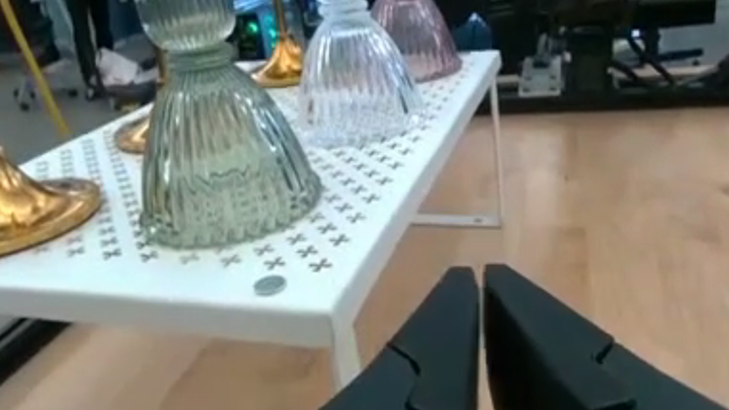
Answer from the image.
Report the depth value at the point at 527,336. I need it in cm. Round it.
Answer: 8
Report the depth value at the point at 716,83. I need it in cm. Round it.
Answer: 65
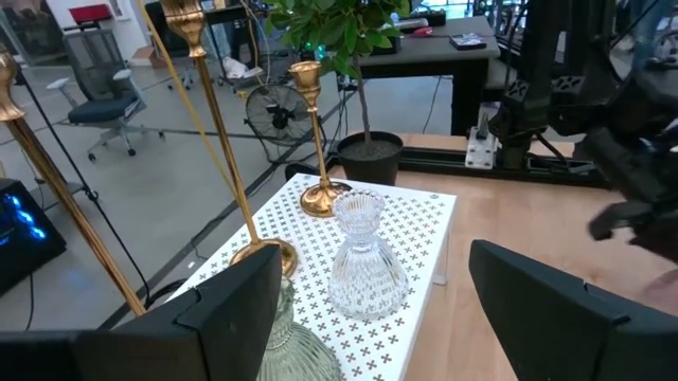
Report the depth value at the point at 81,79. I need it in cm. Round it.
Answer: 313
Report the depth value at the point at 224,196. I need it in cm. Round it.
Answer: 236
